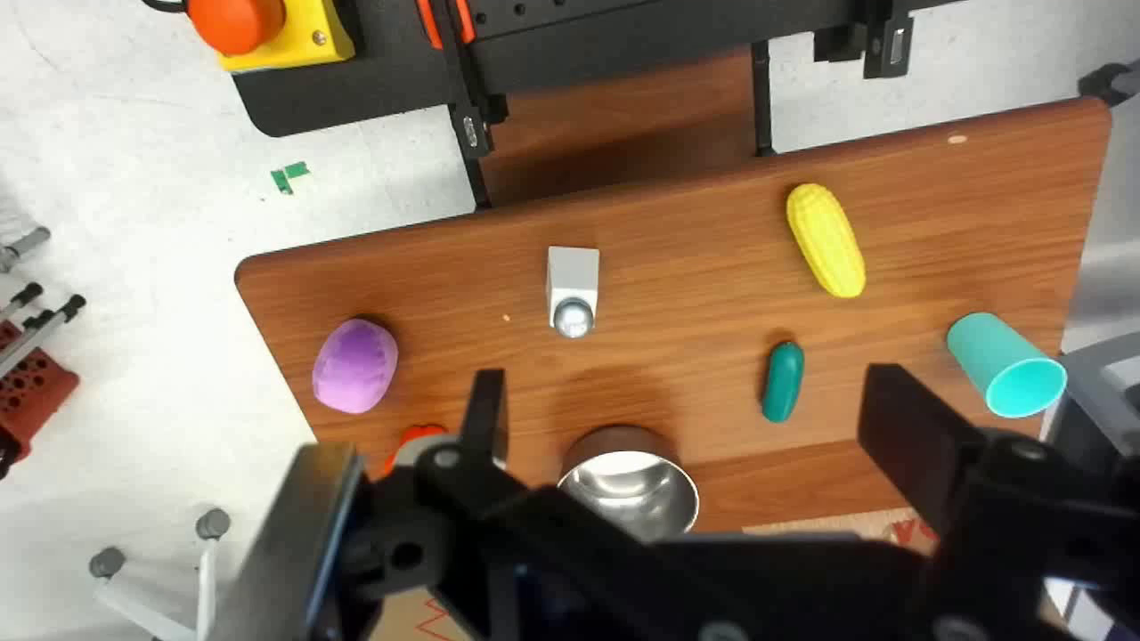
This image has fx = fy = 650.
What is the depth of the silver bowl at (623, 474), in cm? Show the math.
True size: about 12.8 cm
Opposite edges: (576, 442), (696, 516)
Size in pixels = sqrt((696 - 576)^2 + (516 - 442)^2) = 141 px
Distance = focal length * true size / size in pixels = 650 * 12.8 / 141 = 59.0 cm
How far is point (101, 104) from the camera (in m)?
1.14
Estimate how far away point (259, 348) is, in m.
1.42
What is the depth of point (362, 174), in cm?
120.1
